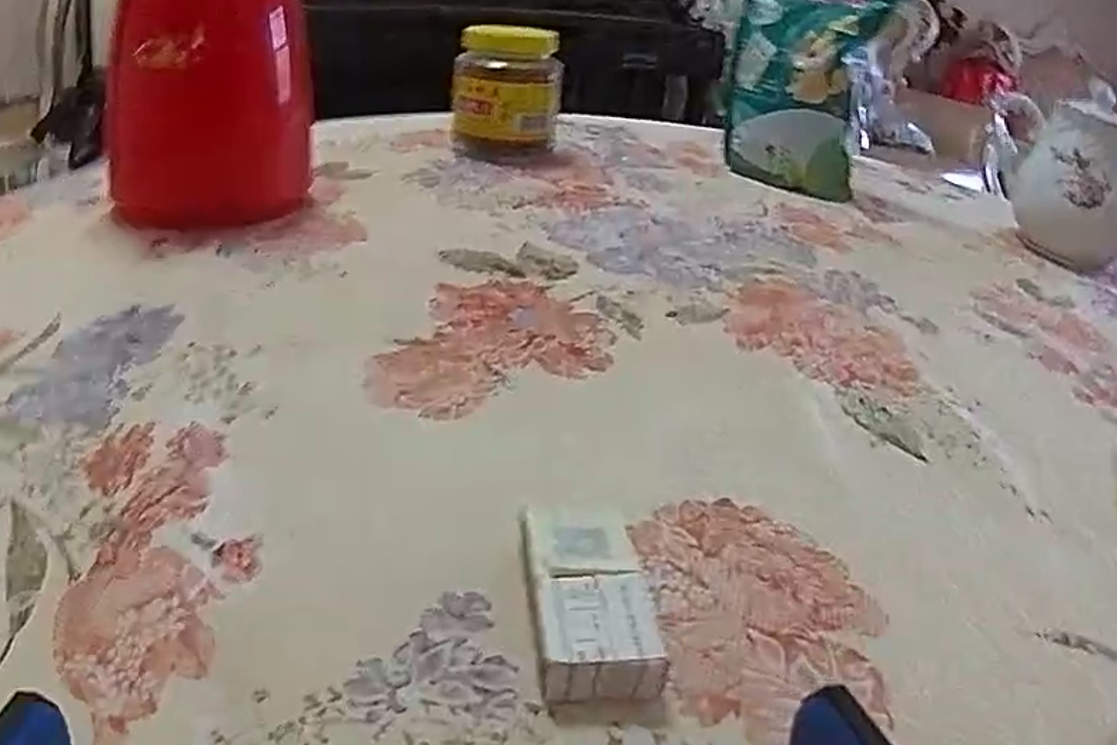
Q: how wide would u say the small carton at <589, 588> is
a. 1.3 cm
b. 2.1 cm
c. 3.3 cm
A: c
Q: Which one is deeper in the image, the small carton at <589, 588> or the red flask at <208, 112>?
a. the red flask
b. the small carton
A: a
